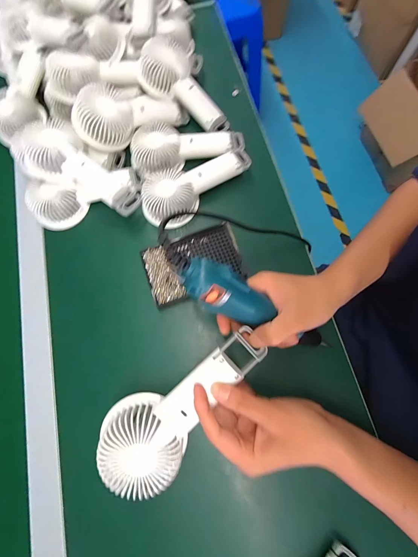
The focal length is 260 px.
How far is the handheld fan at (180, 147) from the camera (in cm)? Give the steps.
Opposite edges: (130, 160), (241, 134)
Physical size ≈ 18.8 cm
Apparent size = sqrt((241 - 130)^2 + (160 - 134)^2) = 114 px
Distance = focal length * physical size / apparent size = 260 * 18.8 / 114 = 42.9 cm
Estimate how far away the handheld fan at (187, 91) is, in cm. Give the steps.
Opposite edges: (151, 37), (210, 132)
Physical size ≈ 19.0 cm
Apparent size = sqrt((210 - 151)^2 + (132 - 37)^2) = 112 px
Distance = focal length * physical size / apparent size = 260 * 19.0 / 112 = 44.1 cm
